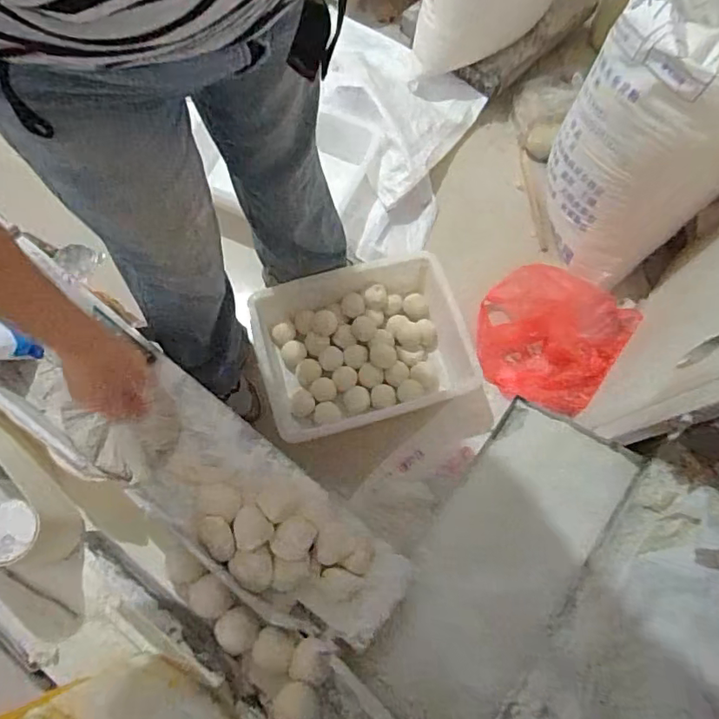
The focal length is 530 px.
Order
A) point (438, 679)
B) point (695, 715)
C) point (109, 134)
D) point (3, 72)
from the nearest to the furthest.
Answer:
point (3, 72)
point (109, 134)
point (695, 715)
point (438, 679)

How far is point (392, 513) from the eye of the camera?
1.048 m

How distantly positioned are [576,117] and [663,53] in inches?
8.88

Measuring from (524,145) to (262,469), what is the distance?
3.490 ft

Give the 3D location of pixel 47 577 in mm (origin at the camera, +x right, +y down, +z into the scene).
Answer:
(-410, 286, 700)

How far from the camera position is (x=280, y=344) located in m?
1.136

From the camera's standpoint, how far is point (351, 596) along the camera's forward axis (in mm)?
698

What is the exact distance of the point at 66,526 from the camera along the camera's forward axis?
72.0cm

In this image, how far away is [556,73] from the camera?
53.18 inches

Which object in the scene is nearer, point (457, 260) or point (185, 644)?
point (185, 644)

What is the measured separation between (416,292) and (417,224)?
0.644 ft

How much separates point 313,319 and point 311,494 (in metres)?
0.487

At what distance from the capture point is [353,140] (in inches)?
46.65

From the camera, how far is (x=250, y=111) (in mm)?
676

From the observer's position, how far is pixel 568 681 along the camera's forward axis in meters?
0.640

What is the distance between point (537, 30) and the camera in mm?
1362

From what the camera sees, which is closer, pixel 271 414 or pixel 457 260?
pixel 271 414

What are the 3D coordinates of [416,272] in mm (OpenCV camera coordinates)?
(124, -190, 1162)

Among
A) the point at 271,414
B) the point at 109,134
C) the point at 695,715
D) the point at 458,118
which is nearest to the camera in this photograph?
the point at 109,134

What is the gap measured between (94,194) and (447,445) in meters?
0.814

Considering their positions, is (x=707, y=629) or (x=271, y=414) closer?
(x=707, y=629)

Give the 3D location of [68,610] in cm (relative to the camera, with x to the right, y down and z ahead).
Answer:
(-37.6, 32.4, 68.8)

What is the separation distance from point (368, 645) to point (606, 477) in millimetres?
408
